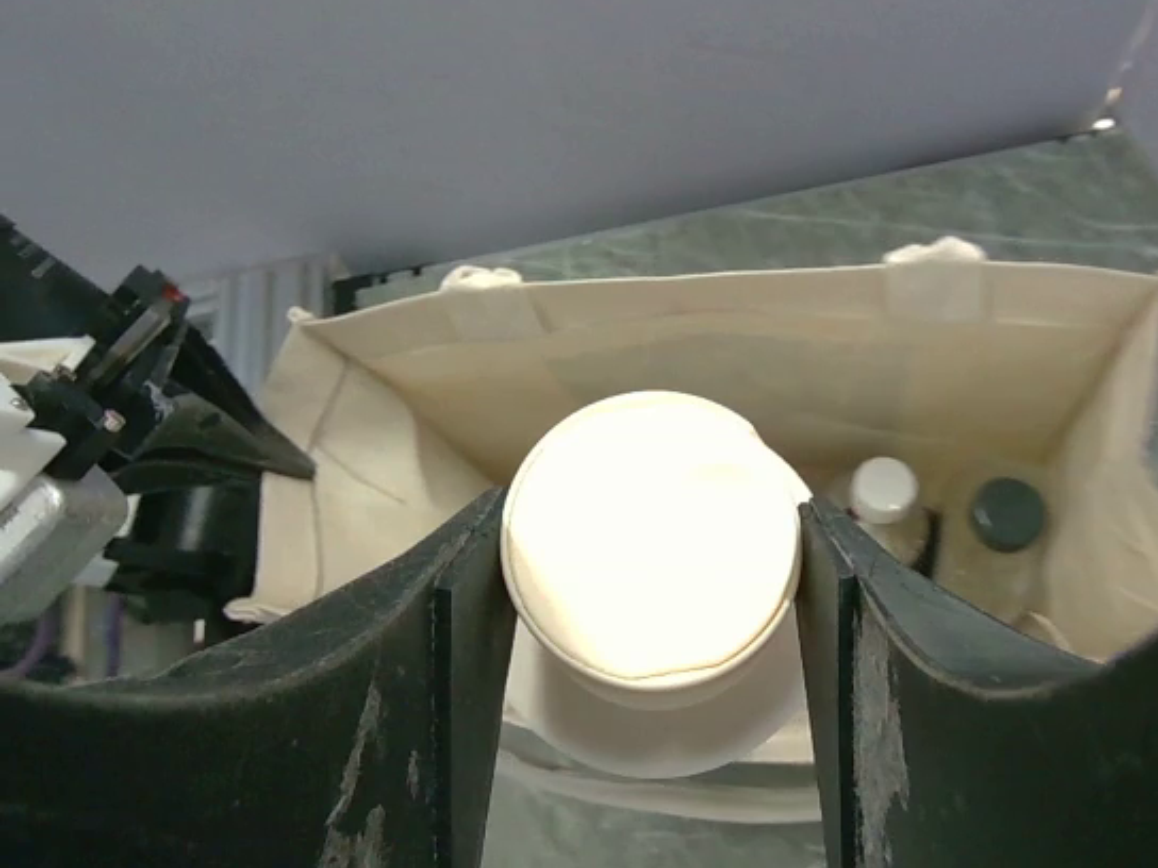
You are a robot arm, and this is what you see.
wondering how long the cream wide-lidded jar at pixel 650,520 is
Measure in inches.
2.4 inches
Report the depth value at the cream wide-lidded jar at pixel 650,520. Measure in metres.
0.127 metres
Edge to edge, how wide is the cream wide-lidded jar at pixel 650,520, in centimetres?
4.2 centimetres
